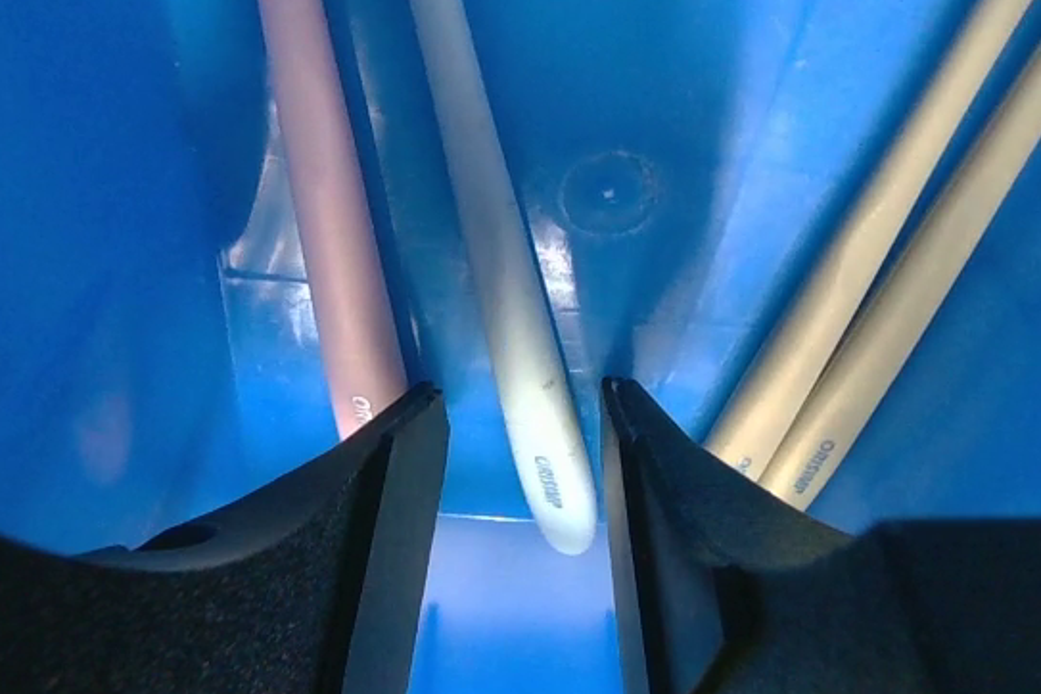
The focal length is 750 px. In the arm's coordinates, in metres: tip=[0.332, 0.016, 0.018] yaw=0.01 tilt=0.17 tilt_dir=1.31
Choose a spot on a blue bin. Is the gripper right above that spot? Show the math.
Blue bin: pixel (714, 16)
Where the gripper would land: (520, 393)
Error right in the picture: about 0.029 m
Error up in the picture: about 0.074 m
Picture right, in the arm's axes = (cos(yaw), sin(yaw)) = (cos(0.01), sin(0.01)) = (1.000, 0.010)
Picture up, in the arm's axes = (-sin(yaw), cos(yaw)) = (-0.010, 1.000)
Move = error right * picture right + error up * picture up = 0.029 * (1.000, 0.010) + 0.074 * (-0.010, 1.000) = (0.028, 0.074) m
Target = tip + move = (0.332, 0.016) + (0.028, 0.074) = (0.360, 0.090) m
Distance to move = sqrt(0.028^2 + 0.074^2) = 0.079 m
Lined up (within 0.02 m)? 0.079 >= 0.02, so no
